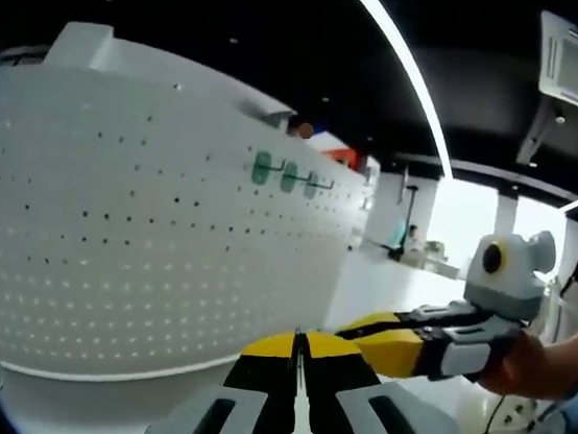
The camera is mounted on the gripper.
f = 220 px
<question>Quick check: how far is the spot at pixel (440, 187) from the white pegboard @ (116, 235)? Report lengths in mm.</question>
<answer>Taking depth into account, the spot at pixel (440, 187) and the white pegboard @ (116, 235) are 5547 mm apart.</answer>
<question>Need to know the nearer one: the white pegboard @ (116, 235) or the spot at pixel (230, 394).</question>
<answer>Of the spot at pixel (230, 394) and the white pegboard @ (116, 235), the one nearer the lens is the spot at pixel (230, 394).</answer>
<question>So how far away from us is the spot at pixel (440, 187) in this picture? Report lengths in mm.</question>
<answer>The spot at pixel (440, 187) lies at roughly 4252 mm from the camera.</answer>
<question>Depth check: which is nearer the camera, the spot at pixel (114, 153) or the spot at pixel (425, 227)?</question>
<answer>Checking the spot at pixel (114, 153) against the spot at pixel (425, 227), the one with less depth is the spot at pixel (114, 153).</answer>
<question>distance camera the spot at pixel (237, 106)
Report lengths in mm.</question>
<answer>Judging by eye, the spot at pixel (237, 106) is 2676 mm from the camera.</answer>
<question>I'm checking: the spot at pixel (157, 357) further than 400 mm from the camera? True or false?</question>
<answer>False</answer>
<question>Quick check: how far is the spot at pixel (114, 153) from the spot at pixel (237, 106)? Report lengths in mm.</question>
<answer>The 3D distance between the spot at pixel (114, 153) and the spot at pixel (237, 106) comes to 2938 mm.</answer>
<question>What's the distance to the spot at pixel (171, 235) from the camera position? Report lengths in mm.</question>
<answer>The depth of the spot at pixel (171, 235) is 222 mm.</answer>
